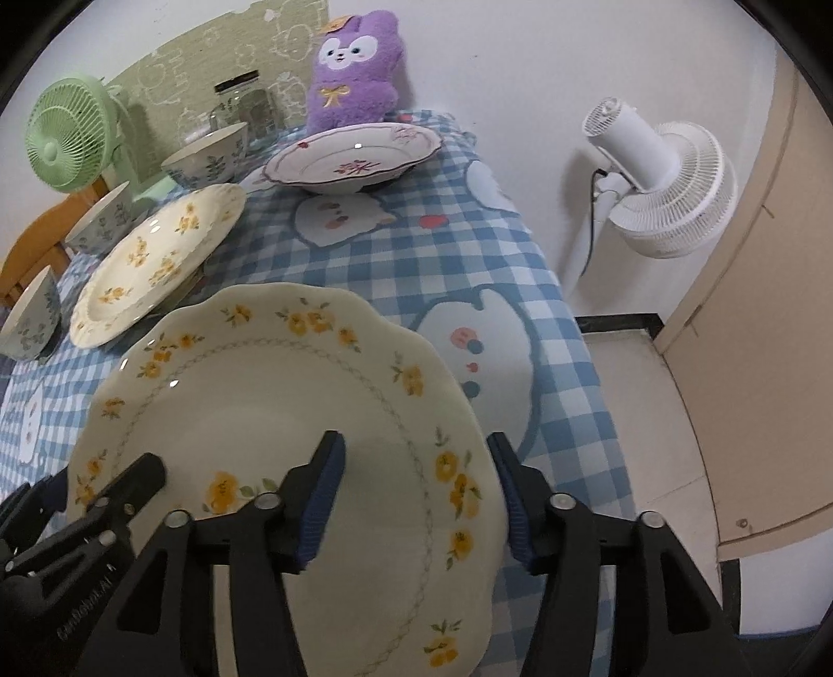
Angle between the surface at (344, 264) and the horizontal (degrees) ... 0
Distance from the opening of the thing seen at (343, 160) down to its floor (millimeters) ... 27
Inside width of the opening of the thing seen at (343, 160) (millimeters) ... 163
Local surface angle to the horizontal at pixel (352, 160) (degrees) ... 3
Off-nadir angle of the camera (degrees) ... 36
